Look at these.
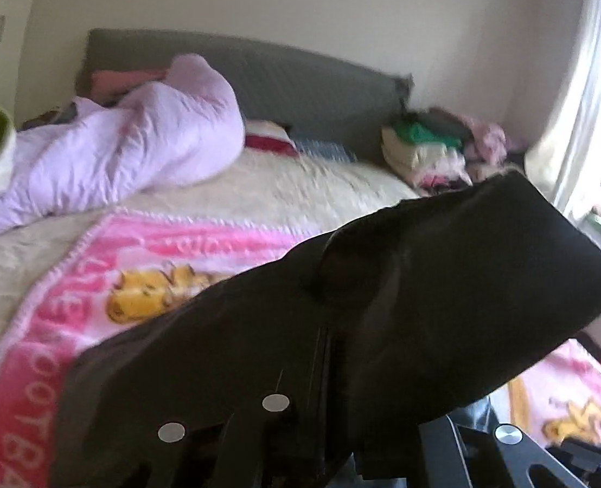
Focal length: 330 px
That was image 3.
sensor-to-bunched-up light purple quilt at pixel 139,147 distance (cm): 75
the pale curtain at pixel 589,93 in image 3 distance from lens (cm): 123
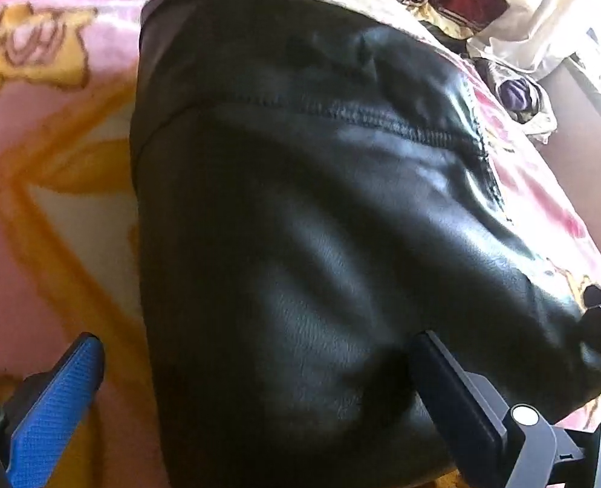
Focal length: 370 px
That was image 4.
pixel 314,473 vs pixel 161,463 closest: pixel 314,473
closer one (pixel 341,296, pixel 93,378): pixel 93,378
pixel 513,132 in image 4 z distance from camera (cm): 58
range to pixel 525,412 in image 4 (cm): 7
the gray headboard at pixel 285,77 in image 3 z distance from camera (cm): 181
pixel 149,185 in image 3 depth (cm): 82
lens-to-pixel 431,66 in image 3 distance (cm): 201
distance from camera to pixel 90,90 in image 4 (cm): 22
